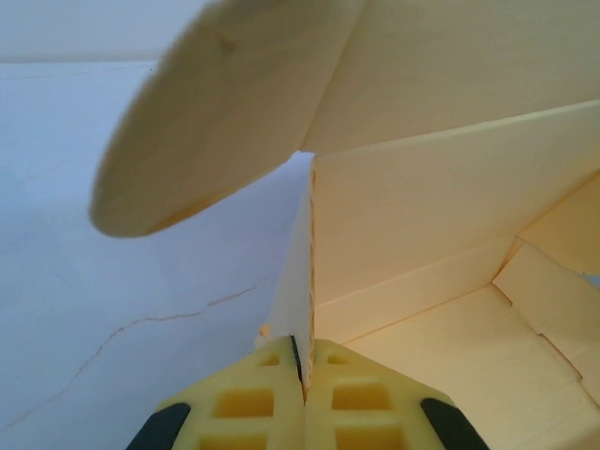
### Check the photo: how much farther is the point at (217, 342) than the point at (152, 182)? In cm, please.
approx. 12.1 centimetres

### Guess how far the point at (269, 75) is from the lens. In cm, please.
approx. 5.4 centimetres

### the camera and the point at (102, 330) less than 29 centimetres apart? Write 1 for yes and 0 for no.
1

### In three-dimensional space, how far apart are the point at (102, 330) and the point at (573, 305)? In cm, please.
approx. 23.1 centimetres

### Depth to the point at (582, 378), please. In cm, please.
approx. 18.2 centimetres

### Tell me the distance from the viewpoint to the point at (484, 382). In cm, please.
approx. 17.9 centimetres

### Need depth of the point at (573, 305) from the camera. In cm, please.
approx. 17.8 centimetres

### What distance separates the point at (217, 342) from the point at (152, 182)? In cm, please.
approx. 13.8 centimetres

